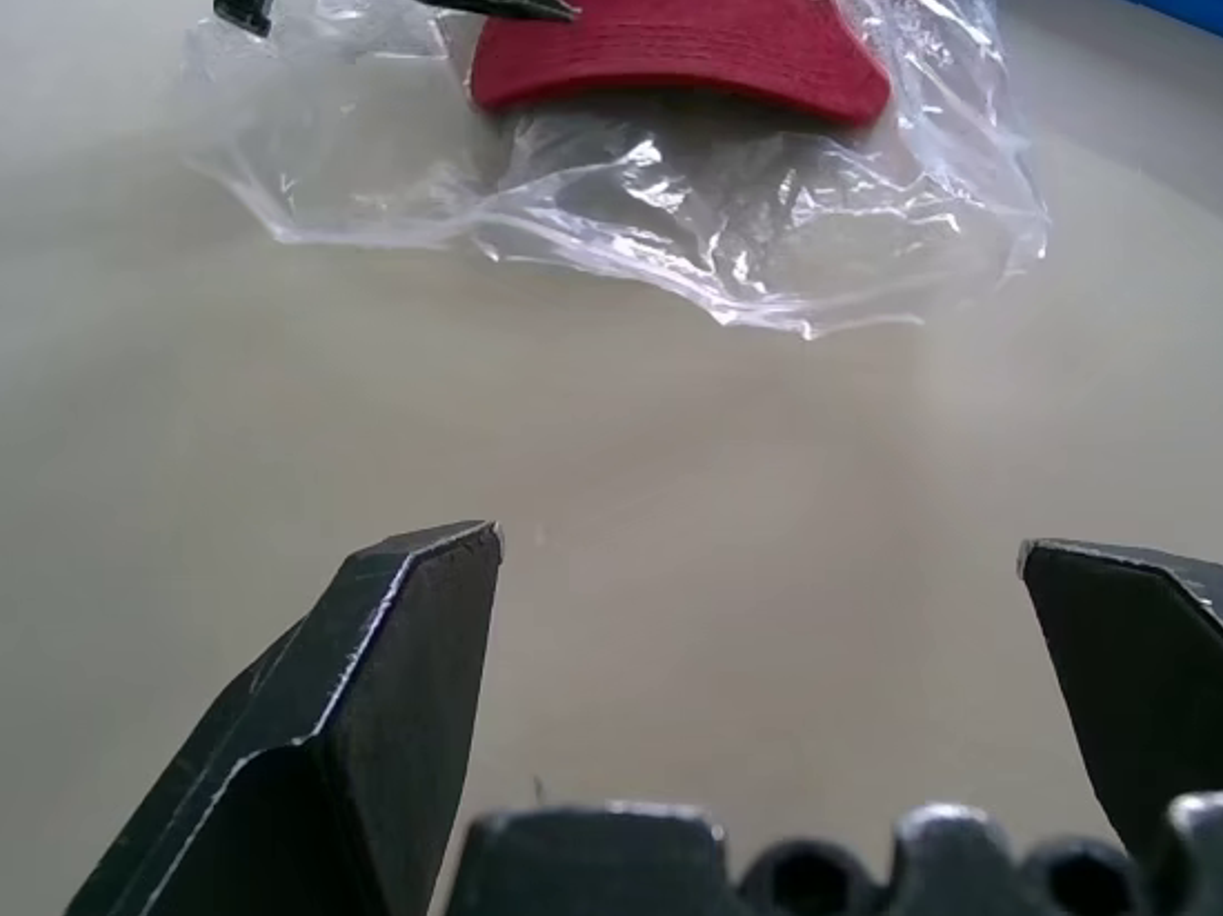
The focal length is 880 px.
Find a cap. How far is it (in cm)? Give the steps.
Position in the image: (665, 52)
Endpoints: (478, 41), (874, 58)
Size in pixels = √((874 − 478)² + (58 − 41)²) = 396 px
Physical size ≈ 12.6 cm
Depth = focal length × physical size / size in pixels = 880 × 12.6 / 396 = 28.0 cm
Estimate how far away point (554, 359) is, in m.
0.213
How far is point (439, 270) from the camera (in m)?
0.240
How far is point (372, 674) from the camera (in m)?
0.065
